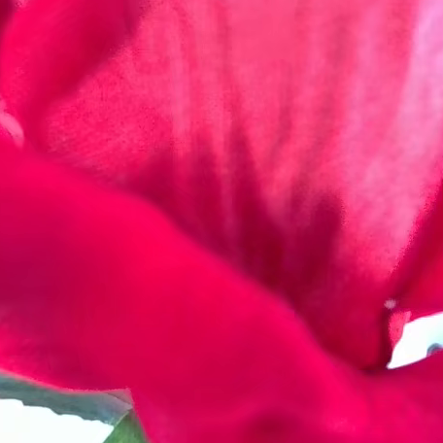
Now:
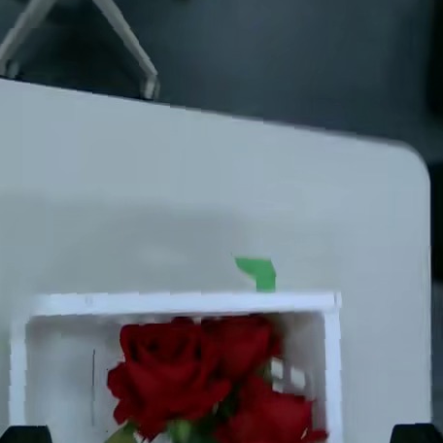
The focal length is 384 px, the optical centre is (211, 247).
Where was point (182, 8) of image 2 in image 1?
out of view
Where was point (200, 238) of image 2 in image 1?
out of view
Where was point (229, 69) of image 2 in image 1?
out of view
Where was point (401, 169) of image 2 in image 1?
out of view
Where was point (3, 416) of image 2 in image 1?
out of view
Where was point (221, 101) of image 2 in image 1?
out of view
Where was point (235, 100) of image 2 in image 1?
out of view
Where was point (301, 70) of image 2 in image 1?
out of view
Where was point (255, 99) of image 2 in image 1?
out of view
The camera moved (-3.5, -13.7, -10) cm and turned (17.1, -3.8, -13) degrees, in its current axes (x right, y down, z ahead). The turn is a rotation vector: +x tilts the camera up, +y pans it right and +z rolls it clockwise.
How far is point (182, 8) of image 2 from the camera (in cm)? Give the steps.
In image 1: out of view, so can't triangulate
Estimated depth ≈ 124.0 cm
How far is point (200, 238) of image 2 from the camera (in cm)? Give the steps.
In image 1: out of view, so can't triangulate
Estimated depth ≈ 41.6 cm
